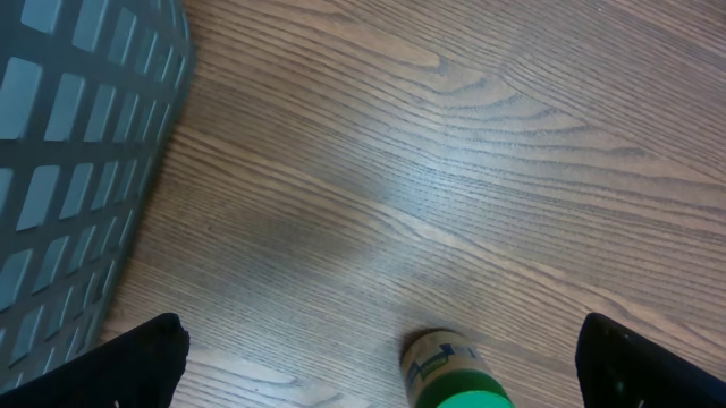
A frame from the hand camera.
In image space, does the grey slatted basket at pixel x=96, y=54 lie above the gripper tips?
Yes
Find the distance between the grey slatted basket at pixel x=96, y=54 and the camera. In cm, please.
15 cm
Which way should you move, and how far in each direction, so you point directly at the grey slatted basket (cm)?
Left by 11 cm, up by 6 cm
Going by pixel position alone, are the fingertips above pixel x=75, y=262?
No
